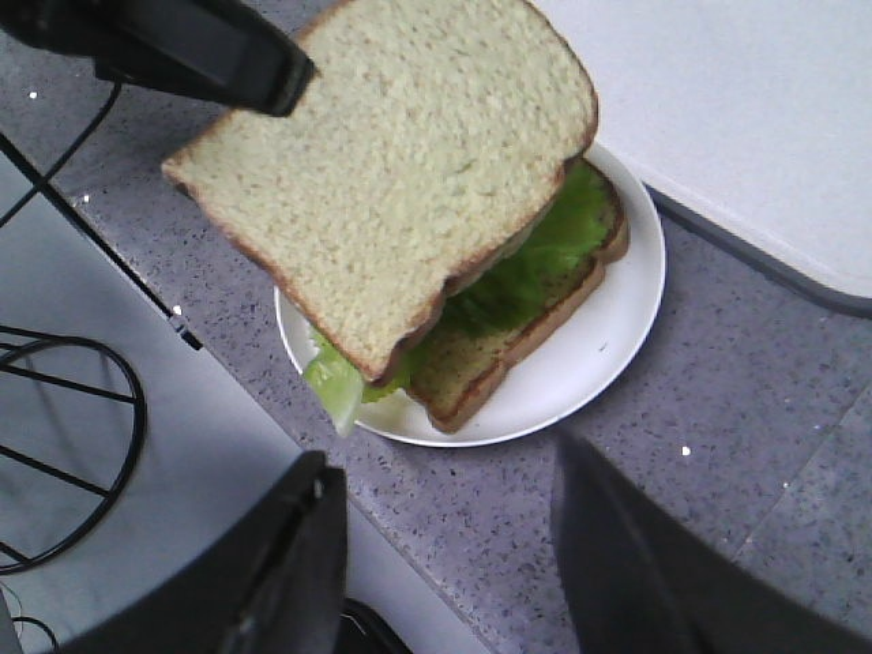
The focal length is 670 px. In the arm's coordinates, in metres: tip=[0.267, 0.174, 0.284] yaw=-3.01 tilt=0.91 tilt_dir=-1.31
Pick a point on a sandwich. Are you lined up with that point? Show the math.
Sandwich: at (425, 205)
Where the gripper would land if lowered vertically: (522, 615)
Error right in the image: about -0.018 m
Error up in the image: about 0.129 m
Image right, in the arm's axes = (cos(yaw), sin(yaw)) = (cos(-3.01), sin(-3.01)) = (-0.991, -0.131)
Image up, in the arm's axes = (-sin(yaw), cos(yaw)) = (0.131, -0.991)
Move = error right * image right + error up * image up = -0.018 * (-0.991, -0.131) + 0.129 * (0.131, -0.991) = (0.035, -0.125) m
Target = tip + move = (0.267, 0.174) + (0.035, -0.125) = (0.302, 0.049) m
Distance to move = sqrt(0.035^2 + (-0.125)^2) = 0.130 m
Lined up (within 0.02 m)? 0.130 >= 0.02, so no
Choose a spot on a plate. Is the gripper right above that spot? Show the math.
Plate: at (574, 367)
Where the gripper would land if lowered vertically: (522, 615)
Error right in the image: about 0.032 m
Error up in the image: about 0.097 m
Image right, in the arm's axes = (cos(yaw), sin(yaw)) = (cos(-3.01), sin(-3.01)) = (-0.991, -0.131)
Image up, in the arm's axes = (-sin(yaw), cos(yaw)) = (0.131, -0.991)
Move = error right * image right + error up * image up = 0.032 * (-0.991, -0.131) + 0.097 * (0.131, -0.991) = (-0.019, -0.100) m
Target = tip + move = (0.267, 0.174) + (-0.019, -0.100) = (0.248, 0.074) m
Distance to move = sqrt((-0.019)^2 + (-0.100)^2) = 0.102 m
Lined up (within 0.02 m)? 0.102 >= 0.02, so no
